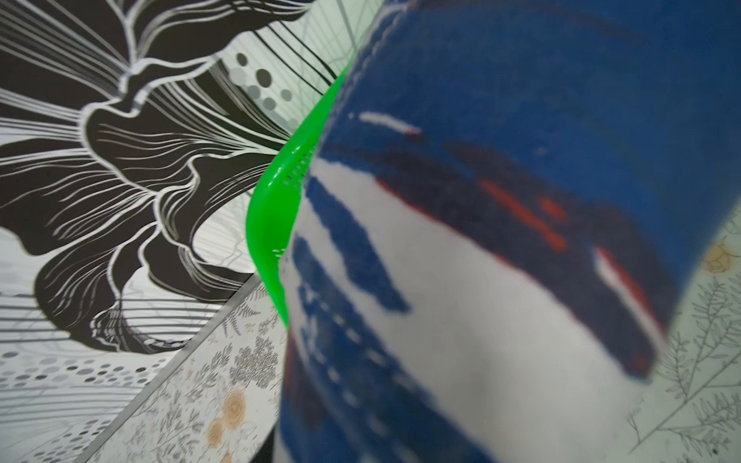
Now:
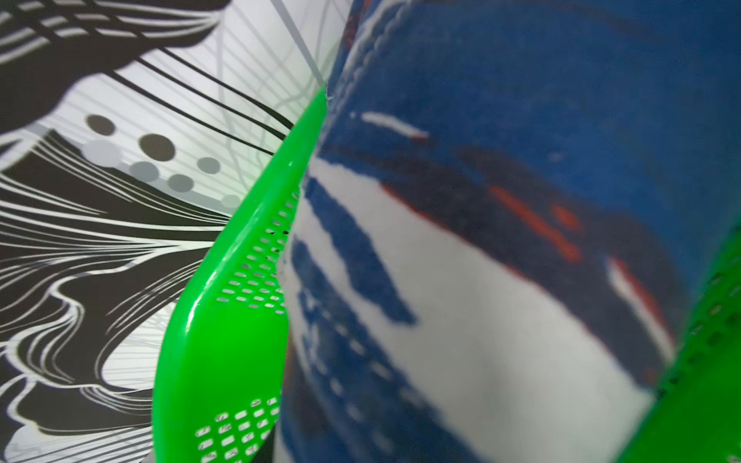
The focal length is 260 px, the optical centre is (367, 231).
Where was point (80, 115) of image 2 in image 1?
[234, 52]
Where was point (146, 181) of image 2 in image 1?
[252, 98]
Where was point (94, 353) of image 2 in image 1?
[194, 219]
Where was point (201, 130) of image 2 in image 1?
[287, 71]
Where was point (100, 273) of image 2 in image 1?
[214, 157]
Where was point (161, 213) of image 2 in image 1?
[255, 122]
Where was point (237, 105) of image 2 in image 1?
[309, 59]
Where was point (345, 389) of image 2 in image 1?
on the gripper
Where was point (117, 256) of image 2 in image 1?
[225, 146]
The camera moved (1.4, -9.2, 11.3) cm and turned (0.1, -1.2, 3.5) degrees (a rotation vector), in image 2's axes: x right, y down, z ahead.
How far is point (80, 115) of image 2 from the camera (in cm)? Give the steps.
Match in image 1: (234, 52)
Lens distortion: small, but non-square pixels can throw off triangulation
Depth ≈ 12.5 cm
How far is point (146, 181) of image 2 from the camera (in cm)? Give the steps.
Match in image 1: (252, 98)
Lens distortion: small, but non-square pixels can throw off triangulation
Depth ≈ 15.7 cm
